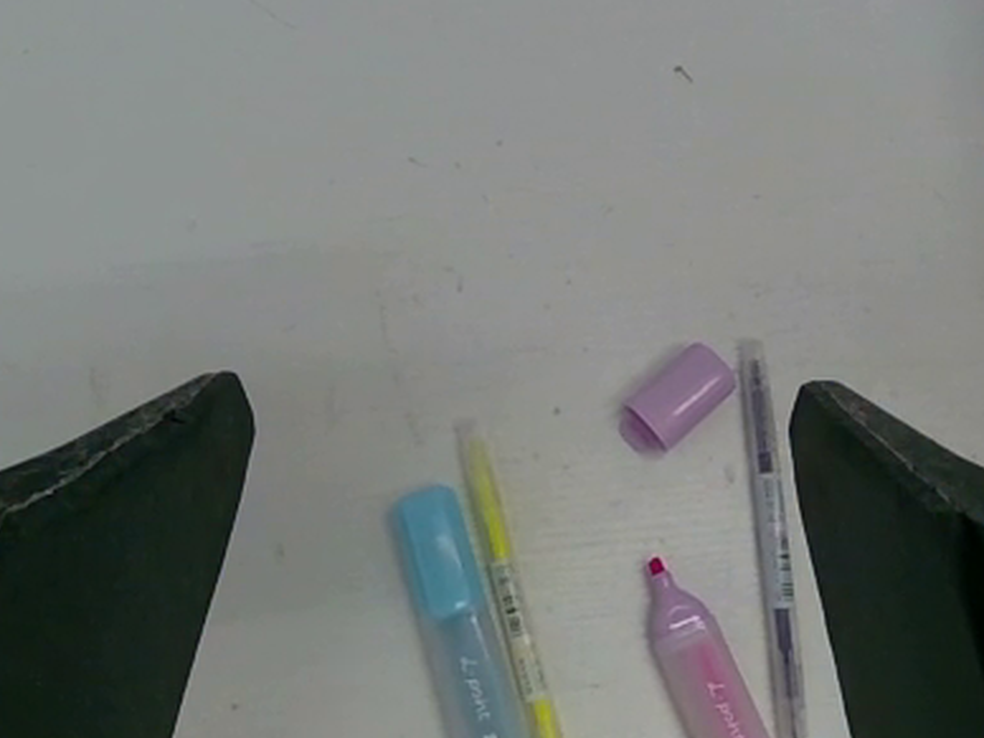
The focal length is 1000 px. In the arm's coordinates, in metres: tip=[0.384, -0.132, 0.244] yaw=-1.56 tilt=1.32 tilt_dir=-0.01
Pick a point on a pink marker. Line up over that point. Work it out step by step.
Pink marker: at (708, 691)
Spot straight below the gripper: (475, 596)
Gap right in the image ≈ 0.080 m
Gap up in the image ≈ -0.029 m
Image right, in the arm's axes = (cos(yaw), sin(yaw)) = (cos(-1.56), sin(-1.56)) = (0.011, -1.000)
Image up, in the arm's axes = (-sin(yaw), cos(yaw)) = (1.000, 0.011)
Move = gap right × image right + gap up × image up = 0.080 × (0.011, -1.000) + (-0.029) × (1.000, 0.011) = (-0.028, -0.080) m
Target = tip + move = (0.384, -0.132) + (-0.028, -0.080) = (0.356, -0.212) m
Distance to move = √((-0.028)² + (-0.080)²) = 0.085 m
Already lined up (within 0.02 m)? 0.085 ≥ 0.02, so no
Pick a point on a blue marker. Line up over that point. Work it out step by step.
Blue marker: at (432, 533)
Spot straight below the gripper: (475, 596)
Gap right in the image ≈ -0.016 m
Gap up in the image ≈ 0.020 m
Image right, in the arm's axes = (cos(yaw), sin(yaw)) = (cos(-1.56), sin(-1.56)) = (0.011, -1.000)
Image up, in the arm's axes = (-sin(yaw), cos(yaw)) = (1.000, 0.011)
Move = gap right × image right + gap up × image up = -0.016 × (0.011, -1.000) + 0.020 × (1.000, 0.011) = (0.020, 0.016) m
Target = tip + move = (0.384, -0.132) + (0.020, 0.016) = (0.404, -0.116) m
Distance to move = √(0.020² + 0.016²) = 0.026 m
Already lined up (within 0.02 m)? 0.026 ≥ 0.02, so no
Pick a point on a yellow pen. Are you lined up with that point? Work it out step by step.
Yellow pen: at (478, 462)
Spot straight below the gripper: (475, 596)
Gap right in the image ≈ 0.000 m
Gap up in the image ≈ 0.050 m
Image right, in the arm's axes = (cos(yaw), sin(yaw)) = (cos(-1.56), sin(-1.56)) = (0.011, -1.000)
Image up, in the arm's axes = (-sin(yaw), cos(yaw)) = (1.000, 0.011)
Move = gap right × image right + gap up × image up = 0.000 × (0.011, -1.000) + 0.050 × (1.000, 0.011) = (0.050, 0.001) m
Target = tip + move = (0.384, -0.132) + (0.050, 0.001) = (0.434, -0.131) m
Distance to move = √(0.050² + 0.001²) = 0.050 m
Lined up (within 0.02 m)? 0.050 ≥ 0.02, so no
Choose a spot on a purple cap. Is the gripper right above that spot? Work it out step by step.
Purple cap: at (691, 386)
Spot straight below the gripper: (475, 596)
Gap right in the image ≈ 0.077 m
Gap up in the image ≈ 0.076 m
Image right, in the arm's axes = (cos(yaw), sin(yaw)) = (cos(-1.56), sin(-1.56)) = (0.011, -1.000)
Image up, in the arm's axes = (-sin(yaw), cos(yaw)) = (1.000, 0.011)
Move = gap right × image right + gap up × image up = 0.077 × (0.011, -1.000) + 0.076 × (1.000, 0.011) = (0.077, -0.076) m
Target = tip + move = (0.384, -0.132) + (0.077, -0.076) = (0.461, -0.208) m
Distance to move = √(0.077² + (-0.076)²) = 0.108 m
Lined up (within 0.02 m)? 0.108 ≥ 0.02, so no
